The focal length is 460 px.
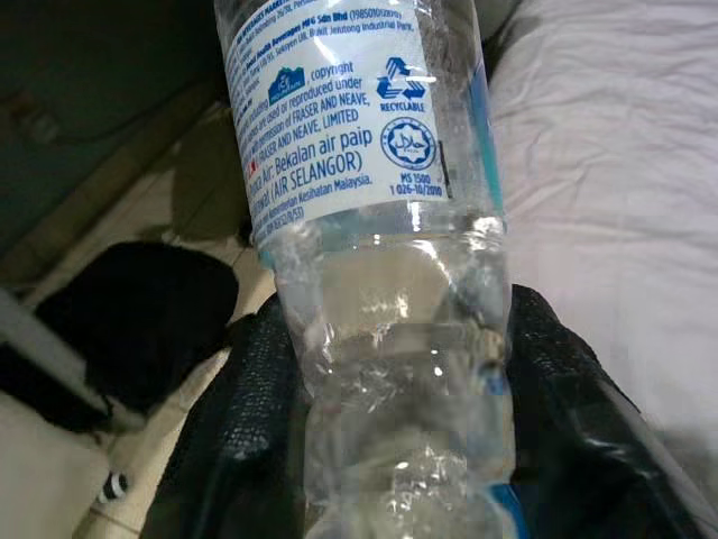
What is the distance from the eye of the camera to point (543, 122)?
434 mm

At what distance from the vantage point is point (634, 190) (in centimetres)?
35.8

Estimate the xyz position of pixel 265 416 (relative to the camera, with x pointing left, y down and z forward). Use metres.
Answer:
(0.013, 0.020, 0.061)

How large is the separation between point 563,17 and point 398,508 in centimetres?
64.0

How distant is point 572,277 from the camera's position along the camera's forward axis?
1.034 ft

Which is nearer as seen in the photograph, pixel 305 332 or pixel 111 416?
pixel 305 332

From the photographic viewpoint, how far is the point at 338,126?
0.071 metres

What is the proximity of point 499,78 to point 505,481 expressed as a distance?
55.1 centimetres

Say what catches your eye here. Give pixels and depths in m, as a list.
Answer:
- bottle (370, 181): 0.069 m

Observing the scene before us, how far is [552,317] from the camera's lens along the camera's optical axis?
0.251 ft

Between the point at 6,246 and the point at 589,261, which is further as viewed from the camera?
the point at 6,246

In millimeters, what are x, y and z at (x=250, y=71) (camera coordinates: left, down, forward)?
(20, -35, 80)

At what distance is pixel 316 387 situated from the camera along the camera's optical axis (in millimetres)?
71

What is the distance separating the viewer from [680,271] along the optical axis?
1.007 ft

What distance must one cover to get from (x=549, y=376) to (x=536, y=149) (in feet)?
1.280

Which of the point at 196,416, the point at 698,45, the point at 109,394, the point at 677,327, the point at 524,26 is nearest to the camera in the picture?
the point at 196,416

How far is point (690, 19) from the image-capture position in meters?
0.511

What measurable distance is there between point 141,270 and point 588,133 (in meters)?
0.774
